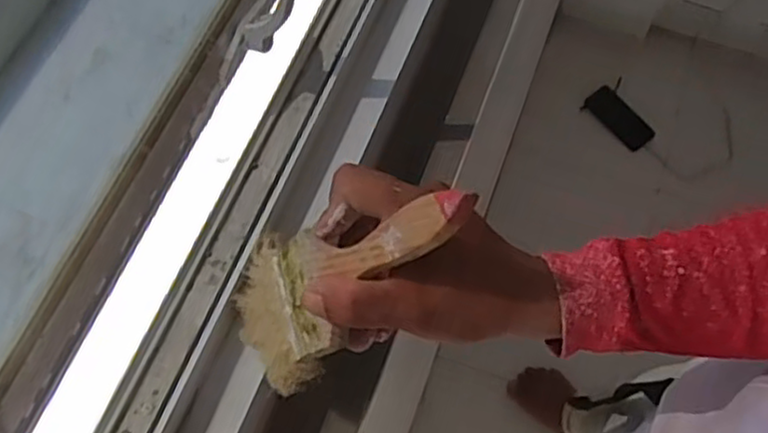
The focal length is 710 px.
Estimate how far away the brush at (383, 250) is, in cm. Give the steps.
Opposite edges: (465, 191), (274, 391)
True size across the view ≈ 14.3 cm
Size in pixels = √((465 − 274)² + (391 − 191)²) = 277 px
Distance from the camera = focal length × true size ÷ size in pixels = 710 × 14.3 ÷ 277 = 36.7 cm
